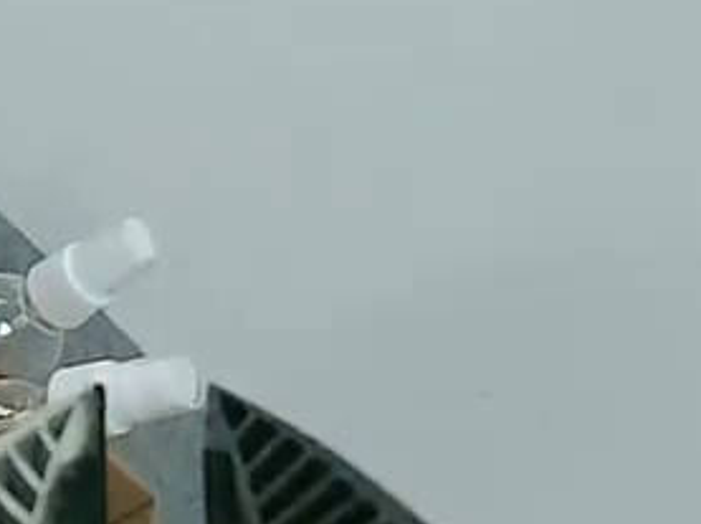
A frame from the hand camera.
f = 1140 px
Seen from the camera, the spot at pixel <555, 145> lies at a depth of 53 cm.
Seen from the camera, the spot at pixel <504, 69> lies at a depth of 51 cm.
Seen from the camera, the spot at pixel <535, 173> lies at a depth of 54 cm.
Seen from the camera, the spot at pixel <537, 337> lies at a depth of 59 cm.
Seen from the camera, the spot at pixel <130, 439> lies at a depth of 53 cm.
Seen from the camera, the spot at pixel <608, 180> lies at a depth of 54 cm.
